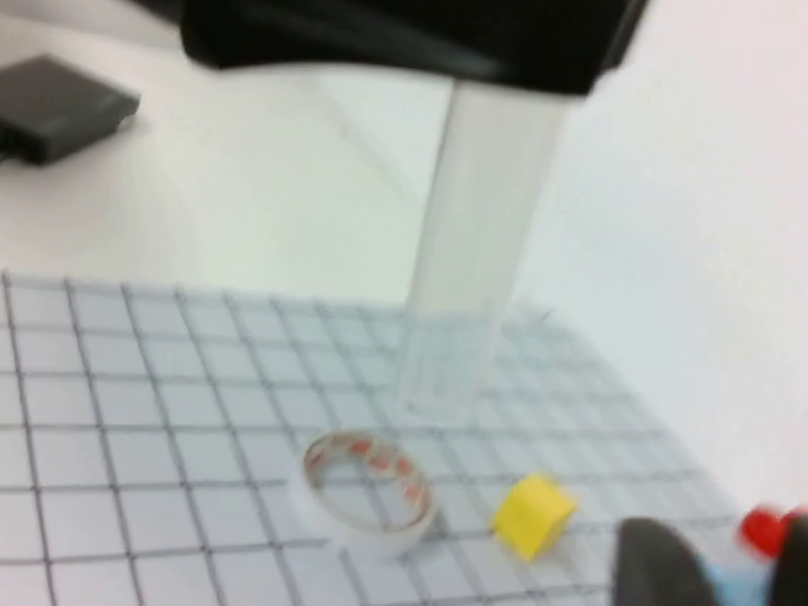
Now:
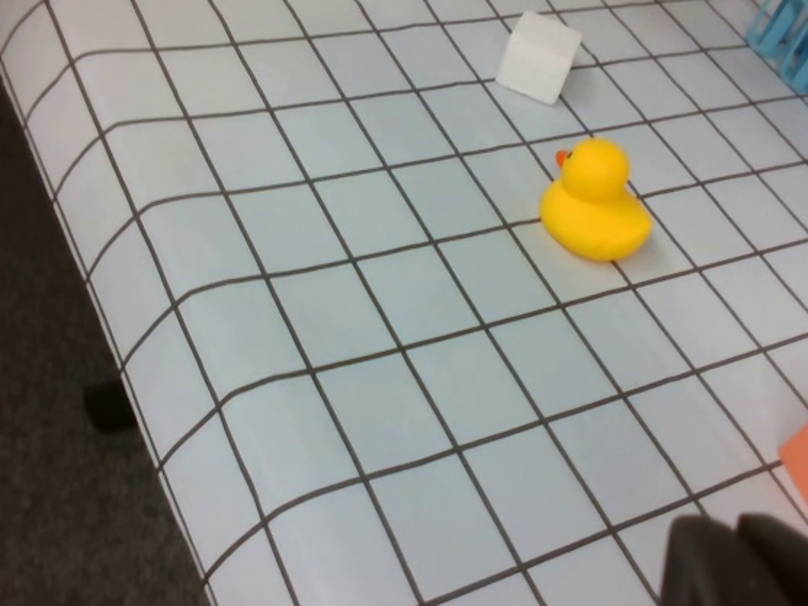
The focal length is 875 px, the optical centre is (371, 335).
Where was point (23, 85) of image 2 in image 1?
out of view
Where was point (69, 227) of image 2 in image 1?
out of view
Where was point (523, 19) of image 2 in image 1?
out of view
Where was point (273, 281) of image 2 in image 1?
out of view
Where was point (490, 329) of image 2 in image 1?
out of view
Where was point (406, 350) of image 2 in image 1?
out of view
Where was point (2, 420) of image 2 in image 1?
out of view
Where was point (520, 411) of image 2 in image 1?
out of view
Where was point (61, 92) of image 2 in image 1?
out of view
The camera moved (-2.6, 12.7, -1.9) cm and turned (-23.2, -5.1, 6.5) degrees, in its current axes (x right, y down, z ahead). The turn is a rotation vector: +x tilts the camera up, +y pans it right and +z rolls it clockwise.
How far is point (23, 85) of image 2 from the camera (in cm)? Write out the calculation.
Match in image 1: out of view, so can't triangulate
Depth by eye: about 42.7 cm
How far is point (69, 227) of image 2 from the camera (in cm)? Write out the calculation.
Match in image 1: out of view, so can't triangulate
Depth by eye: about 39.3 cm
